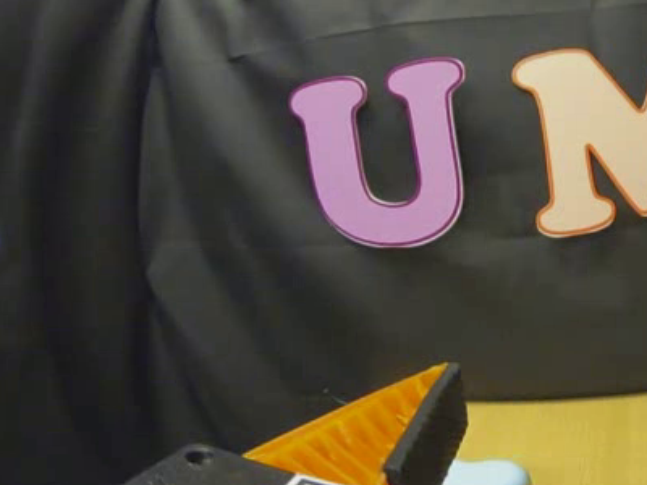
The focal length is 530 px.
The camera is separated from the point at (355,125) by 792 mm.
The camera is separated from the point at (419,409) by 131 mm.
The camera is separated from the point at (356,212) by 811 mm.
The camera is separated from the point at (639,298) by 623 mm.
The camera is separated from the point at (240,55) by 910 mm.
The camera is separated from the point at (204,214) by 1007 mm.
